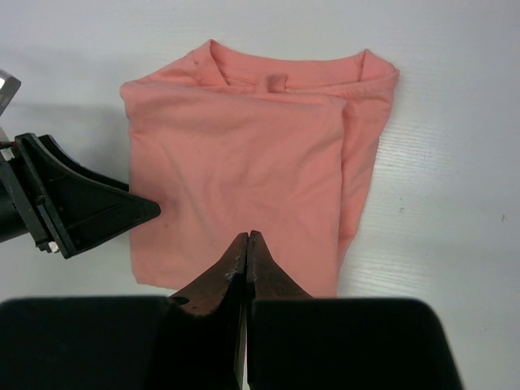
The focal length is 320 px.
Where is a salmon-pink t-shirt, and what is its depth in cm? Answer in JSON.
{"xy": [249, 142], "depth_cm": 30.4}
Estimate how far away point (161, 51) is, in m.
0.345
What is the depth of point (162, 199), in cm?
33.0
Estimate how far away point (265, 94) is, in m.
0.308
